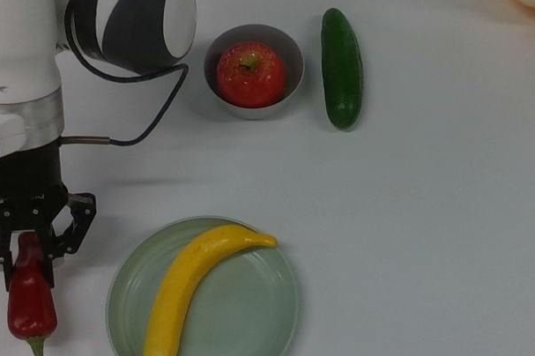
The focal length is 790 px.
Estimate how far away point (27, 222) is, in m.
0.76
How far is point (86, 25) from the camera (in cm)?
69.0
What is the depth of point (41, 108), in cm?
68.0
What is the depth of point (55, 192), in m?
0.75
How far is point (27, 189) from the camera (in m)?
0.72
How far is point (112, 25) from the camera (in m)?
0.68
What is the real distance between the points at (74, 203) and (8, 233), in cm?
6.7
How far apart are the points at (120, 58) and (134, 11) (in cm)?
5.3
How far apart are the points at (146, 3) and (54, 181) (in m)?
0.19
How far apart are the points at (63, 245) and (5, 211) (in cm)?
7.4
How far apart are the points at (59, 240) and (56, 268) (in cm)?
3.1
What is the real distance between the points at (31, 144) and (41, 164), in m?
0.03
